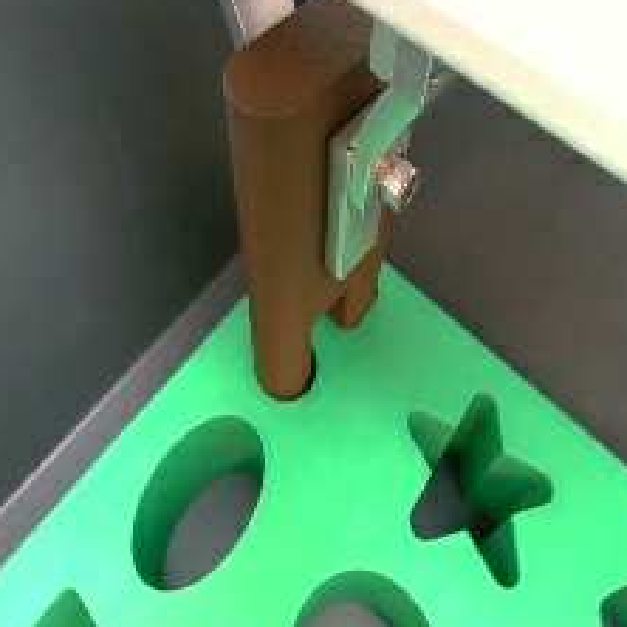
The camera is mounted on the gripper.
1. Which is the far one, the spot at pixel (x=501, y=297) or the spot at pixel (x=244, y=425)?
I think the spot at pixel (x=501, y=297).
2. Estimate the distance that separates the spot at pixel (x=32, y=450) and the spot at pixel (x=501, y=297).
~9.3in
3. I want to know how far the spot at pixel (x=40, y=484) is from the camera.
Roughly 8.2in.
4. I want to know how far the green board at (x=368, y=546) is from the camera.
Looks like 6.2in.
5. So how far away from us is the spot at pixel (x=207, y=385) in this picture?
That's 7.2in.
